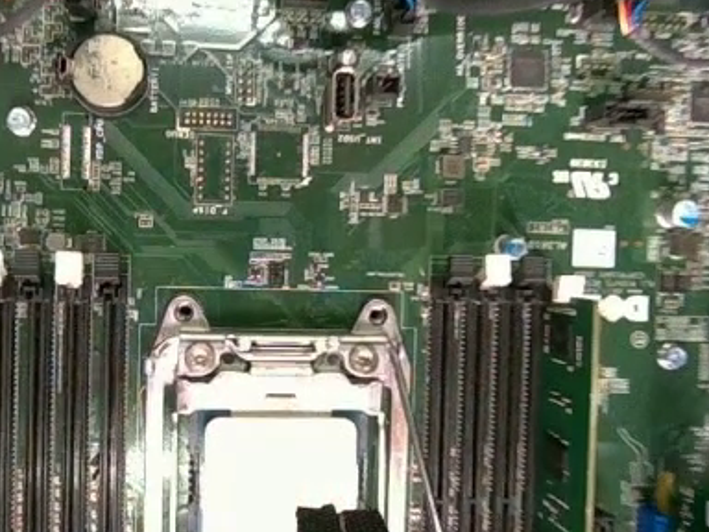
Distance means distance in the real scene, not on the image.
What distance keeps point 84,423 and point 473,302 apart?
4.57 inches

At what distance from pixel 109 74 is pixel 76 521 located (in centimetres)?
12.5

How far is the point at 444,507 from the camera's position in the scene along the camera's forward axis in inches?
8.61

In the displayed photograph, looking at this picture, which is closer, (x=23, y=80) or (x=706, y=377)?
(x=23, y=80)

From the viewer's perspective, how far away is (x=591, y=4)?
221 mm

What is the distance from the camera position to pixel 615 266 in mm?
229

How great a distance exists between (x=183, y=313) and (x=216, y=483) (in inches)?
1.90

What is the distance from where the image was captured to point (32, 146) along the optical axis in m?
0.20

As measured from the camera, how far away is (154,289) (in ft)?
0.67

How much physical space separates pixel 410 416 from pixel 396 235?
53mm

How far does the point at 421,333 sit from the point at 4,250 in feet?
0.40

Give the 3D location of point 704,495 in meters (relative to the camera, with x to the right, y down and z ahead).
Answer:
(0.095, 0.063, 0.208)

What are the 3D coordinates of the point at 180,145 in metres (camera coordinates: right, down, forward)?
(-0.050, -0.034, 0.204)

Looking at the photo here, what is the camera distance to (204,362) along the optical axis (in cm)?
20.1

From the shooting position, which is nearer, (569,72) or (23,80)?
(23,80)

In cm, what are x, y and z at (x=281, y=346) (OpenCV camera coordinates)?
(-2.1, 2.3, 20.5)

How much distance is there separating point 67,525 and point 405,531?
0.319 ft

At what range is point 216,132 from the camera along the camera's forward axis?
206mm

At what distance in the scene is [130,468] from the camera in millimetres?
202

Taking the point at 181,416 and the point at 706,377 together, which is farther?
the point at 706,377

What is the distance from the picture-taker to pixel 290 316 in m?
0.21
